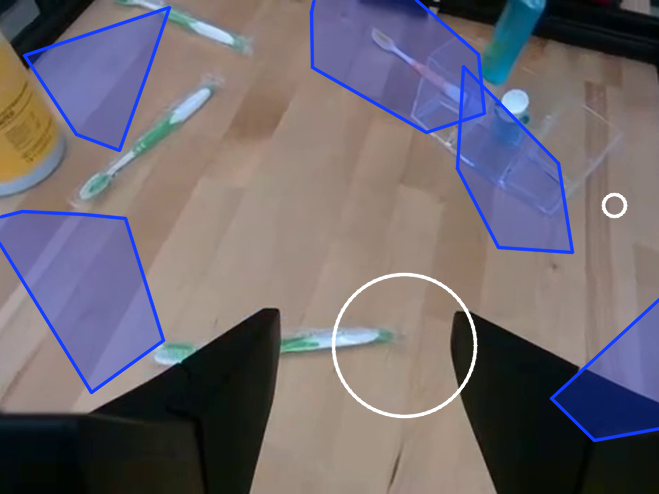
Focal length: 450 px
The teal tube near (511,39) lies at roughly 34.7cm from the camera.
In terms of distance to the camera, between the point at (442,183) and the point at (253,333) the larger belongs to the point at (442,183).
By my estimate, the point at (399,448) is 32.5cm from the camera.
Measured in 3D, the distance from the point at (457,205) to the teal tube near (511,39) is 15.4cm.
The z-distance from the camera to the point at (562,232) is 43.5cm.
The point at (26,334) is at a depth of 34.1cm.
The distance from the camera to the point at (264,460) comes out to 31.3cm.
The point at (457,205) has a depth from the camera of 44.2cm.
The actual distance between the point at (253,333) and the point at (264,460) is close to 26.3cm.
